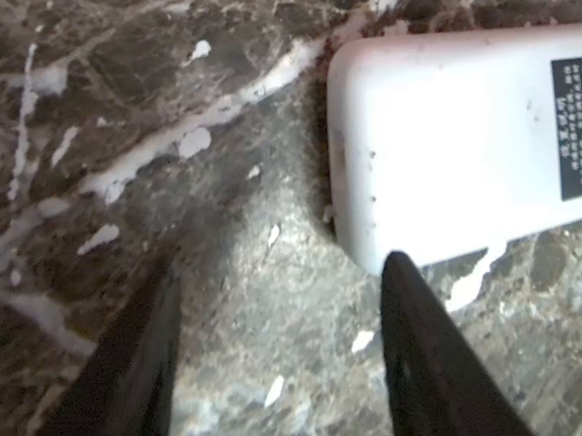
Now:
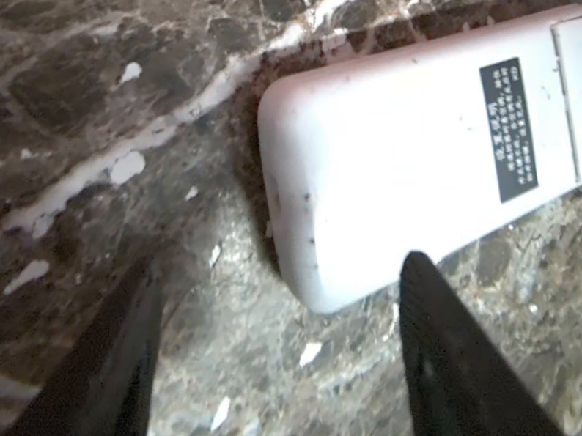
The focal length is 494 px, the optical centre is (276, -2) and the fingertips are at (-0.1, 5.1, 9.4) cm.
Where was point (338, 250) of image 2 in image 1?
[394, 223]
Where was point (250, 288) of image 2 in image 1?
[306, 270]
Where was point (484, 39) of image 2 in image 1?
[555, 33]
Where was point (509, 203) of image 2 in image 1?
[569, 202]
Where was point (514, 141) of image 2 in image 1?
[580, 141]
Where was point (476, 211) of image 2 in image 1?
[533, 206]
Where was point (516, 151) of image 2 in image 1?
[581, 151]
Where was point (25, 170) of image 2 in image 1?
[100, 137]
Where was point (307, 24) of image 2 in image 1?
[370, 13]
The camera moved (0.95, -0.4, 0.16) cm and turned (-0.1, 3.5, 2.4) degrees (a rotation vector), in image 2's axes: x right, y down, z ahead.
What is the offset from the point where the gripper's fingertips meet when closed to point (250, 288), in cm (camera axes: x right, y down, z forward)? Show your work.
In image 1: (306, 270)
Lens distortion: small
Without the rotation = (306, 270) rotated by (0.1, -3.5, -2.4) degrees = (287, 267)
Shift in x = 287 − 250 = 37 px
Pixels from centre = 287 − 276 = 11 px
Depth = (focal length × move right − pixels from centre × move ahead) / shift = (494 × 0.95 − 11 × 0.16) / 37 = (469.3 − 1.76) / 37 = 467.54 / 37 = 12.6 cm
Right of the camera ≈ -0.7 cm
Down from the camera ≈ 6.9 cm
From the fingertips = (right, down, depth) − fingertips = (-0.7, 6.9, 12.6) − (-0.1, 5.1, 9.4) = (-0.6, 1.8, 3.2) cm
Between the fingers? no
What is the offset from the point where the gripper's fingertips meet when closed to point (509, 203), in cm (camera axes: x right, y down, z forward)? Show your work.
In image 1: (569, 202)
Lens distortion: small
Without the rotation = (569, 202) rotated by (0.1, -3.5, -2.4) degrees = (537, 183)
Shift in x = 537 − 509 = 28 px
Pixels from centre = 537 − 276 = 261 px
Depth = (focal length × move right − pixels from centre × move ahead) / shift = (494 × 0.95 − 261 × 0.16) / 28 = (469.3 − 41.76) / 28 = 427.54 / 28 = 15.3 cm
Right of the camera ≈ 7.2 cm
Down from the camera ≈ 5.9 cm
From the fingertips = (right, down, depth) − fingertips = (7.2, 5.9, 15.3) − (-0.1, 5.1, 9.4) = (7.3, 0.8, 5.9) cm
Between the fingers? no
